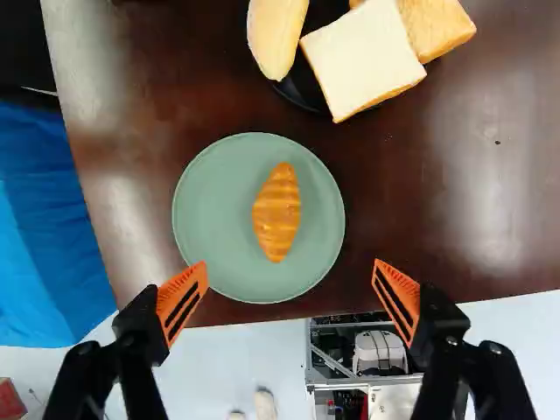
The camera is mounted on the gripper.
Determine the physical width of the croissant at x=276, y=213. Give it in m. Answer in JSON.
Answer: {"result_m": 0.066}
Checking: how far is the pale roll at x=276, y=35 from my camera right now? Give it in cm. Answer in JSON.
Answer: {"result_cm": 22.5}
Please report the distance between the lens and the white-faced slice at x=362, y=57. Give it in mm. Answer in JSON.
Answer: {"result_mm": 236}
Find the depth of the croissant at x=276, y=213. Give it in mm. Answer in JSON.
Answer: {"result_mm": 274}
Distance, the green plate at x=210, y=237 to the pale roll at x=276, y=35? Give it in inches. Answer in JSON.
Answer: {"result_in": 10.8}
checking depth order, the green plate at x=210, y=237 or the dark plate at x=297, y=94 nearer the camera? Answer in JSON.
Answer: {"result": "dark plate"}
